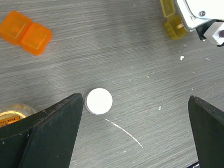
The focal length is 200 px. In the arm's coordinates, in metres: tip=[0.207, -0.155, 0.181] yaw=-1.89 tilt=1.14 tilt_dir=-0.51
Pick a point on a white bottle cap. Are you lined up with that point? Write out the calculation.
White bottle cap: pixel (98, 101)
Going straight down, the gripper lands at: (92, 107)
Gap right in the image ≈ 0.008 m
Gap up in the image ≈ 0.010 m
Image right, in the arm's axes = (cos(yaw), sin(yaw)) = (cos(-1.89), sin(-1.89)) = (-0.314, -0.949)
Image up, in the arm's axes = (-sin(yaw), cos(yaw)) = (0.949, -0.314)
Move = gap right × image right + gap up × image up = 0.008 × (-0.314, -0.949) + 0.010 × (0.949, -0.314) = (0.007, -0.011) m
Goal = tip + move = (0.207, -0.155) + (0.007, -0.011) = (0.214, -0.166) m
Length of the move = √(0.007² + (-0.011)²) = 0.013 m
Lined up (within 0.02 m)? 0.013 < 0.02, so yes
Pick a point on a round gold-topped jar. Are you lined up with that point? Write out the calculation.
Round gold-topped jar: pixel (6, 118)
Going straight down, the gripper lands at: (92, 107)
Gap right in the image ≈ -0.094 m
Gap up in the image ≈ -0.016 m
Image right, in the arm's axes = (cos(yaw), sin(yaw)) = (cos(-1.89), sin(-1.89)) = (-0.314, -0.949)
Image up, in the arm's axes = (-sin(yaw), cos(yaw)) = (0.949, -0.314)
Move = gap right × image right + gap up × image up = -0.094 × (-0.314, -0.949) + (-0.016) × (0.949, -0.314) = (0.014, 0.094) m
Goal = tip + move = (0.207, -0.155) + (0.014, 0.094) = (0.221, -0.061) m
Length of the move = √(0.014² + 0.094²) = 0.095 m
Lined up (within 0.02 m)? 0.095 ≥ 0.02, so no
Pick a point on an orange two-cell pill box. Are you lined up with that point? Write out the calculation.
Orange two-cell pill box: pixel (25, 34)
Going straight down, the gripper lands at: (92, 107)
Gap right in the image ≈ -0.097 m
Gap up in the image ≈ 0.091 m
Image right, in the arm's axes = (cos(yaw), sin(yaw)) = (cos(-1.89), sin(-1.89)) = (-0.314, -0.949)
Image up, in the arm's axes = (-sin(yaw), cos(yaw)) = (0.949, -0.314)
Move = gap right × image right + gap up × image up = -0.097 × (-0.314, -0.949) + 0.091 × (0.949, -0.314) = (0.117, 0.063) m
Goal = tip + move = (0.207, -0.155) + (0.117, 0.063) = (0.324, -0.092) m
Length of the move = √(0.117² + 0.063²) = 0.133 m
Lined up (within 0.02 m)? 0.133 ≥ 0.02, so no
